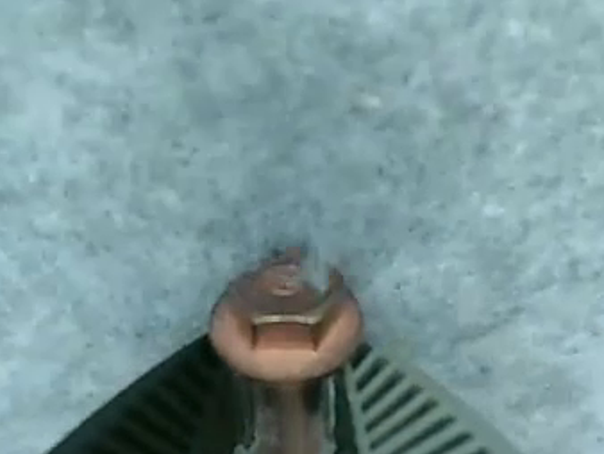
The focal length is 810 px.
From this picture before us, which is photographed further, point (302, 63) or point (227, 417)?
point (227, 417)

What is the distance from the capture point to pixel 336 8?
81 millimetres

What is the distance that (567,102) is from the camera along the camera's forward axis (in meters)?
0.09

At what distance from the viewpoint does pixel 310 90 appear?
87mm

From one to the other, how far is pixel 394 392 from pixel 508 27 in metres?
0.05

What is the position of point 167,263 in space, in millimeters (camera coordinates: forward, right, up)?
(105, -18, -5)

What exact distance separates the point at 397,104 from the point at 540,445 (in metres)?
0.07

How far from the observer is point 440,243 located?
10.0 centimetres

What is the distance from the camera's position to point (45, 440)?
0.13 meters

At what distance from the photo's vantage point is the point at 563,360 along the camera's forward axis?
4.46 inches

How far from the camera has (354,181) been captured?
0.311ft

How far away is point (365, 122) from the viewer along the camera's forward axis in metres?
0.09

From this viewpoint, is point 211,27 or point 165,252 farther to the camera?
point 165,252

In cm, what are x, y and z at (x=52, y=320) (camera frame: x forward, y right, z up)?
(11.3, -3.5, -1.3)

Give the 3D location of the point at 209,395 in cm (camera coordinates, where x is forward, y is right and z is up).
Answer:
(10.8, -1.2, -2.2)

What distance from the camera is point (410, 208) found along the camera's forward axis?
97 mm

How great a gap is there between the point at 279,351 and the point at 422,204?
0.03 meters

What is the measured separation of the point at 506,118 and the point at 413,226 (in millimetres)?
18

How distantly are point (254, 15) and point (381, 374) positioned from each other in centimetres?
5.1

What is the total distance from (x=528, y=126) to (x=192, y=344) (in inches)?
2.17
